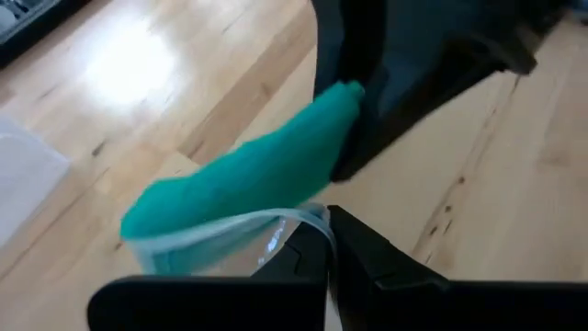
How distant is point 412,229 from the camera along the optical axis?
0.716 feet

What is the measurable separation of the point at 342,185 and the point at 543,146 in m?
0.163

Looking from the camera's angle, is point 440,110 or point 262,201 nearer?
point 262,201

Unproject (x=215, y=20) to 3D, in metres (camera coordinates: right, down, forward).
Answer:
(-0.096, -0.176, 0.354)

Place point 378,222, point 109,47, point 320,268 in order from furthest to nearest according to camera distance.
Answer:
point 109,47 → point 378,222 → point 320,268

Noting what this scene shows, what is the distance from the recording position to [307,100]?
0.284m

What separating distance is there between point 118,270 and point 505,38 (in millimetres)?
271

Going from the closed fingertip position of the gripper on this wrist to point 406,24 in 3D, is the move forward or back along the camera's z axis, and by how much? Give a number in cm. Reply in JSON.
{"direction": "back", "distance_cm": 2.1}

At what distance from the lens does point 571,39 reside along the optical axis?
27.9cm

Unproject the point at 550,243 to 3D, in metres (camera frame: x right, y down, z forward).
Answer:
(0.176, 0.052, 0.203)

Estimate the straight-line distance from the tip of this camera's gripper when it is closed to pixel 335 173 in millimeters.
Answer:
25

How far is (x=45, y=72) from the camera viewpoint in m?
0.348

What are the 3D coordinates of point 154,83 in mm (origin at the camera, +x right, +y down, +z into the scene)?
(-152, -91, 318)

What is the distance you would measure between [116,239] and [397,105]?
0.796ft

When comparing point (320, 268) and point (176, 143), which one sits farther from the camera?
point (176, 143)

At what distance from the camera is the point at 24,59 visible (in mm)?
363

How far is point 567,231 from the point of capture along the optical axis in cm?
20.5

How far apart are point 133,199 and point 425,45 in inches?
10.01

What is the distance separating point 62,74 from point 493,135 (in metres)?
0.455

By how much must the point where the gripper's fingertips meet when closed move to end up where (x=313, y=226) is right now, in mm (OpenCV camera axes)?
(-5, -2, -24)

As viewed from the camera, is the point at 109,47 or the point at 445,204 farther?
the point at 109,47

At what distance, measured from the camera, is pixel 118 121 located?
0.982 ft

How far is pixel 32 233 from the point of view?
253mm

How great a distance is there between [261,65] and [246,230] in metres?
0.235

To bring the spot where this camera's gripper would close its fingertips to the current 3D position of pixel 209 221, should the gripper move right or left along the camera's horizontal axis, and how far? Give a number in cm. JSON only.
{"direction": "left", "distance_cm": 4.2}

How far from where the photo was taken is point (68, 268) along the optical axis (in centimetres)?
23.5

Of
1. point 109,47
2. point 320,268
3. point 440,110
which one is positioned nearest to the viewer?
point 320,268
